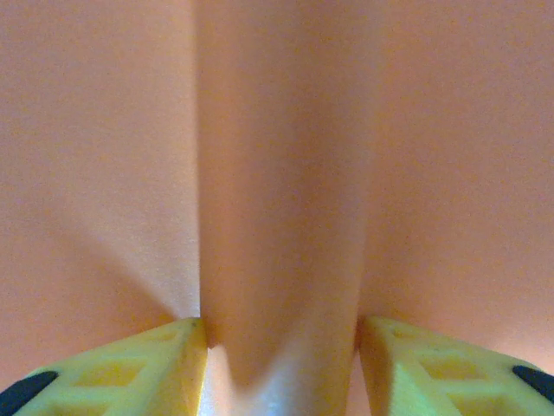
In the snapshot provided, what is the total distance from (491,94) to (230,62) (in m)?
0.058

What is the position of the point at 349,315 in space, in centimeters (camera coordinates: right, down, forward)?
(1.8, 2.7, 8.5)

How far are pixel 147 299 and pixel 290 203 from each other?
4.9cm

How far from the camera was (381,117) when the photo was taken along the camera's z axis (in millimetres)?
77

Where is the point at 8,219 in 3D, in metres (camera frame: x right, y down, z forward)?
(-0.066, 0.003, 0.083)

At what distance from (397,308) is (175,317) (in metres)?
0.062

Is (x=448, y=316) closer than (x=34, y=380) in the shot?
No

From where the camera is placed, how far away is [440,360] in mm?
70

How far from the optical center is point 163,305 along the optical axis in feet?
0.303

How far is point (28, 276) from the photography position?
0.290 ft

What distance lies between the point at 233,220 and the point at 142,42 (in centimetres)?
4.2

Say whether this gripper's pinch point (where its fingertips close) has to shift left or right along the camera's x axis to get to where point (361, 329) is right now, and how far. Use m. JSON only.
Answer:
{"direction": "right", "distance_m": 0.021}

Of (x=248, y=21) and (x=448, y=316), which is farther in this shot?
(x=448, y=316)

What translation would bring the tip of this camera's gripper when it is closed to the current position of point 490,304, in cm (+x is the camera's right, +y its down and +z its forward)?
(5.8, -0.8, 0.1)

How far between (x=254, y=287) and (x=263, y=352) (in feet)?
0.056

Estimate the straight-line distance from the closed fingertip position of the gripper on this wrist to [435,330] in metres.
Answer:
0.044

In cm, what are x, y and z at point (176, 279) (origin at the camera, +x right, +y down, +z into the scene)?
(-2.7, 1.9, 9.0)

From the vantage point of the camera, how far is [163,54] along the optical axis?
7.2cm

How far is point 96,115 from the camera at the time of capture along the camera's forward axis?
75 millimetres

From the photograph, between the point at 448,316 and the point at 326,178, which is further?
the point at 448,316

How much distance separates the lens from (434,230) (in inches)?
3.41

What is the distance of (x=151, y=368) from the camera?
6.5 centimetres

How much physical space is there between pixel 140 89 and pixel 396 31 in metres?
0.056

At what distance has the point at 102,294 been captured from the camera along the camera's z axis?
91 mm
